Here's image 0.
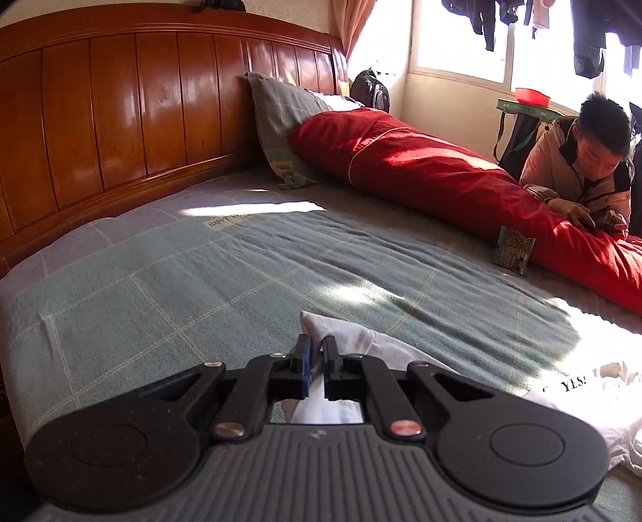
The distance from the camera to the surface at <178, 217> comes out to 543 mm.
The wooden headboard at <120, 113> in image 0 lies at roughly 495 mm from the camera.
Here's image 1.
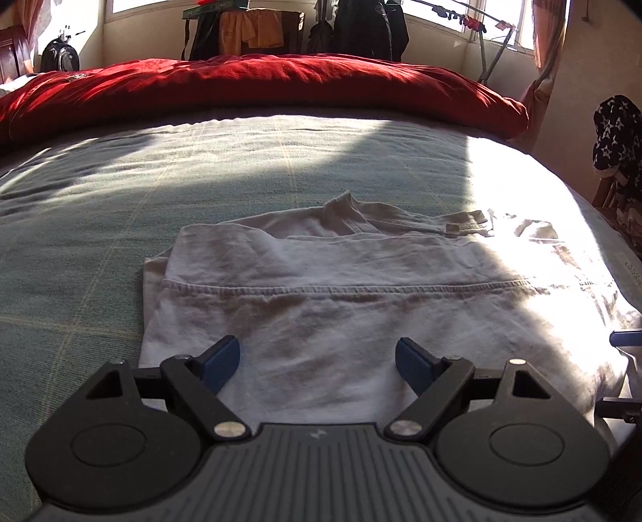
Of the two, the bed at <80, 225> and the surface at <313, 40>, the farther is the surface at <313, 40>.
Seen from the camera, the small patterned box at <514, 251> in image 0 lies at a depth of 497 mm.
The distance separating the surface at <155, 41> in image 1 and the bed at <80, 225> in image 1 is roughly 2341 mm.
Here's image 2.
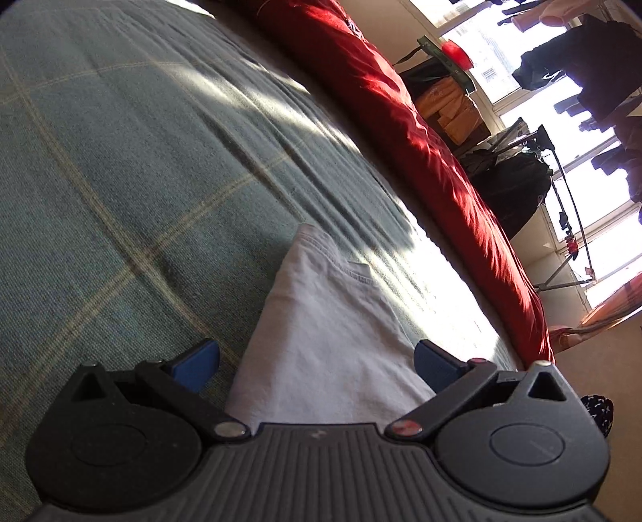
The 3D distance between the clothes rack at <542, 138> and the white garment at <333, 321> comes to 1965 mm.
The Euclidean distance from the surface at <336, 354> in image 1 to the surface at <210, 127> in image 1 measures 476 mm.
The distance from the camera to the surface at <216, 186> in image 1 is 293 mm.
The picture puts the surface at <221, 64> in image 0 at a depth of 675 mm.
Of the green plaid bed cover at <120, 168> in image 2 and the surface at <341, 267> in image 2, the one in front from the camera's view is the green plaid bed cover at <120, 168> in image 2.
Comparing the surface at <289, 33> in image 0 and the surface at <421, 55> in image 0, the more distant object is the surface at <421, 55> in image 0.
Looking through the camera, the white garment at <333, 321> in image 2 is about 208 mm away.
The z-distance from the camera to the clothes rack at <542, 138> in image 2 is 1318 mm.
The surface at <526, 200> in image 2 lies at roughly 1369 mm from the camera.
